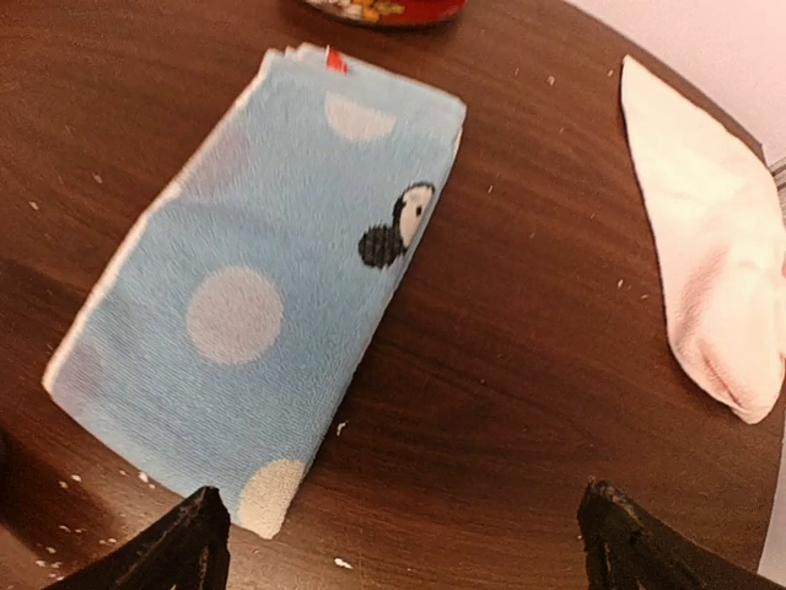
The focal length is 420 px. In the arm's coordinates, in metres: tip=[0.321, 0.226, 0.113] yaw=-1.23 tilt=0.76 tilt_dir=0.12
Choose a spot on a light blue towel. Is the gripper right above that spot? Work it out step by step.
Light blue towel: pixel (209, 357)
Going straight down, the gripper lands at: (363, 474)
Error right in the image ≈ -0.072 m
Error up in the image ≈ 0.051 m
Image right, in the arm's axes = (cos(yaw), sin(yaw)) = (cos(-1.23), sin(-1.23)) = (0.334, -0.942)
Image up, in the arm's axes = (-sin(yaw), cos(yaw)) = (0.942, 0.334)
Move = error right × image right + error up × image up = -0.072 × (0.334, -0.942) + 0.051 × (0.942, 0.334) = (0.024, 0.085) m
New position = tip + move = (0.321, 0.226) + (0.024, 0.085) = (0.345, 0.311) m
Distance to move = √(0.024² + 0.085²) = 0.088 m
Lined up (within 0.02 m)? 0.088 ≥ 0.02, so no
